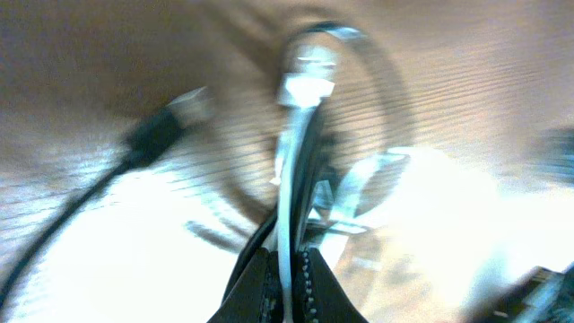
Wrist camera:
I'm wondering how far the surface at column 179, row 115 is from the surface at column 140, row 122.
About 1.7 cm.
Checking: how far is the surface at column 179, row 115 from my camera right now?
Close to 13.1 cm.
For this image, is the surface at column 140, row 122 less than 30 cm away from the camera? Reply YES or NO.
YES.
